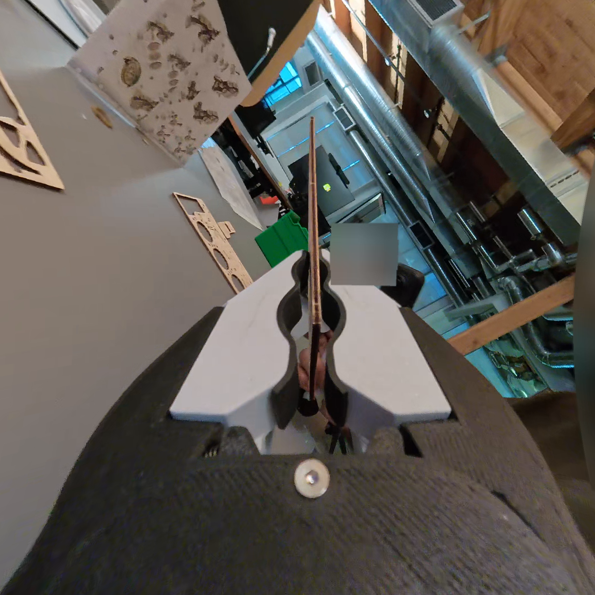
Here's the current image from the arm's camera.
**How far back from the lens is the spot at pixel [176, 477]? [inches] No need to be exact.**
Approx. 2 in.

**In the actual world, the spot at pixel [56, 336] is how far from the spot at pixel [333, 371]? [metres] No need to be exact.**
Approx. 0.15 m.

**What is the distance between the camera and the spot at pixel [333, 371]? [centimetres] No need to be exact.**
Approx. 8 cm.

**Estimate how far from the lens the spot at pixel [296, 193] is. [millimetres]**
Approx. 3772 mm.

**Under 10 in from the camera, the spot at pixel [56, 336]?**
Yes.

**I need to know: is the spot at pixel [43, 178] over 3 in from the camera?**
Yes.

